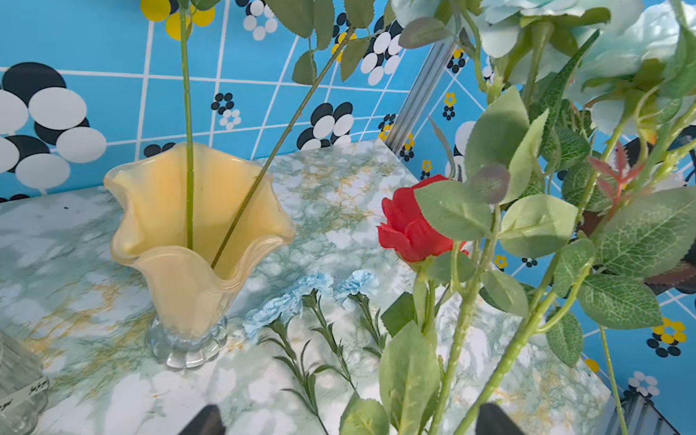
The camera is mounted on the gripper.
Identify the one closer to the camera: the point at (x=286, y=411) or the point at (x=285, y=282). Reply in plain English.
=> Of the point at (x=286, y=411) and the point at (x=285, y=282), the one in front from the camera's view is the point at (x=286, y=411).
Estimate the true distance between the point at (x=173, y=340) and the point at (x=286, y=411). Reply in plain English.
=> The 3D distance between the point at (x=173, y=340) and the point at (x=286, y=411) comes to 15.7 cm.
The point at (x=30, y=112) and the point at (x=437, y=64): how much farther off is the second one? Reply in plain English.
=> The point at (x=437, y=64) is farther from the camera than the point at (x=30, y=112) by 42.1 cm.
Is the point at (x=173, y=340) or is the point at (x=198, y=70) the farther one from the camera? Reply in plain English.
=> Comparing the point at (x=173, y=340) with the point at (x=198, y=70), the object at greater depth is the point at (x=198, y=70).
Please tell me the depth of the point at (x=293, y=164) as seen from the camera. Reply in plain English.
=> The point at (x=293, y=164) appears at a camera distance of 74.9 cm.
